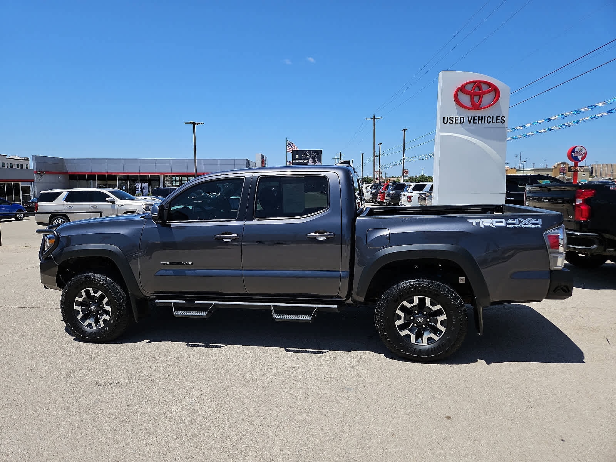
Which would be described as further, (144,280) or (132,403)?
(144,280)

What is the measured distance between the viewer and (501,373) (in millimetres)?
3883

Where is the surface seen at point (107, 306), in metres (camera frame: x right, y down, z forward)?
(-2.24, 0.84, 4.72)

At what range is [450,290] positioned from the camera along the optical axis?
3.99 metres

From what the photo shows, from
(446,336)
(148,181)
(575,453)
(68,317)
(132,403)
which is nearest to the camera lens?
(575,453)

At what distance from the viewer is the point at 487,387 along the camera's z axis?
11.9 ft

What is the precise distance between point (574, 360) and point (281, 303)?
9.68ft

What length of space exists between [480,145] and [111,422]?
1040cm

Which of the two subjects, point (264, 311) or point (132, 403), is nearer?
point (132, 403)

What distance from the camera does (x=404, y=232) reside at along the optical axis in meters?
4.02

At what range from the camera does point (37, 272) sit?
8.65 m

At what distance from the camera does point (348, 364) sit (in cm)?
412

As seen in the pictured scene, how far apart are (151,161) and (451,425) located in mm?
52107

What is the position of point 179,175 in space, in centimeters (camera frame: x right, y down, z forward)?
(-1555, -672, 5100)

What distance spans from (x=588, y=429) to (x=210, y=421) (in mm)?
2713

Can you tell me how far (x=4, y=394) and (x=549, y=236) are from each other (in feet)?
16.3

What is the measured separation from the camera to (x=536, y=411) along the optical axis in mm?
3225

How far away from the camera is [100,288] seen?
465 centimetres

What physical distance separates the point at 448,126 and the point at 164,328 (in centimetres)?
876

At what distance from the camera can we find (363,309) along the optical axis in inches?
234

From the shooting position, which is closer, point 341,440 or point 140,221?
point 341,440

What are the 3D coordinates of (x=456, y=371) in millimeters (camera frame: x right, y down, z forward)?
(1378, 1310, 3932)

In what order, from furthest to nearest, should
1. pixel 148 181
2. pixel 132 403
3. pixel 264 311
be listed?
pixel 148 181 > pixel 264 311 > pixel 132 403
